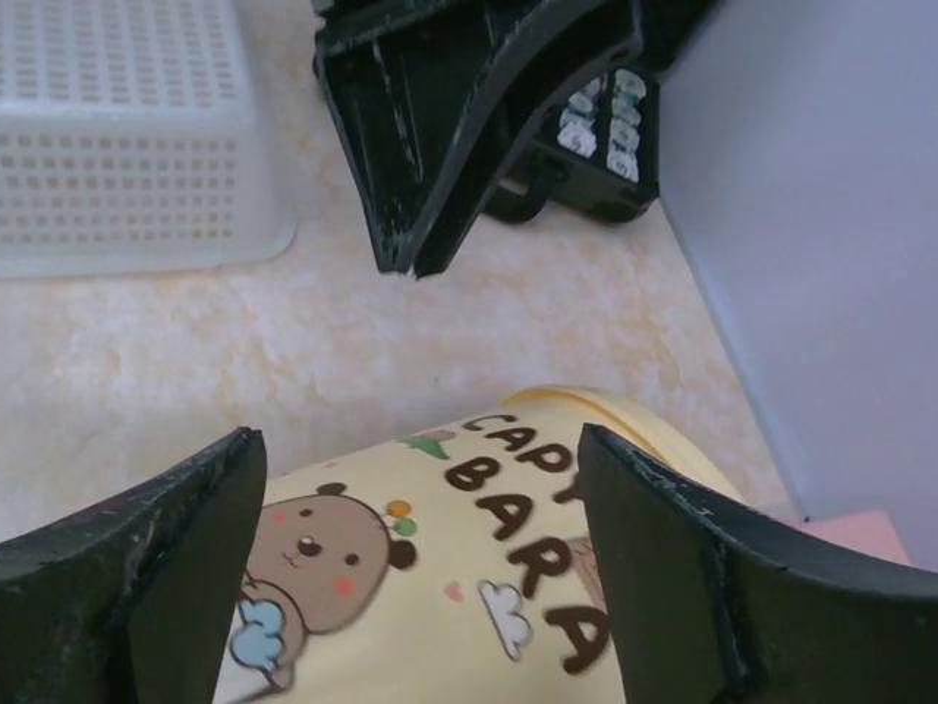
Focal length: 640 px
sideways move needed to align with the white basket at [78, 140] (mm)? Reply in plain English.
The sideways correction needed to align the end effector with the white basket at [78, 140] is 205 mm left.
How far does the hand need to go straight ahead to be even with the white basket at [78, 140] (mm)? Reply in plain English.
In the gripper's forward direction, the gap from the tips to the white basket at [78, 140] measures 252 mm.
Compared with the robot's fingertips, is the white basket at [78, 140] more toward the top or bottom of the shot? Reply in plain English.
The white basket at [78, 140] is closer to the top edge than the robot's fingertips.
